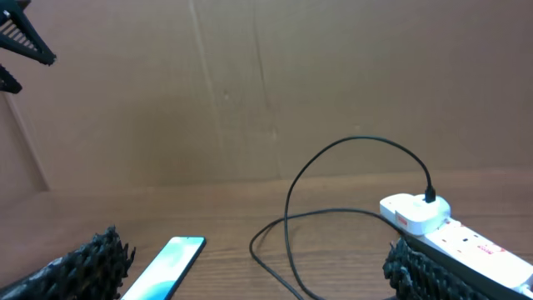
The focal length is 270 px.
How far must you still advance to be level with the phone? [mm] No need to be exact. 207
Lateral offset, tool tip to the phone? [mm] No need to be exact. left by 166
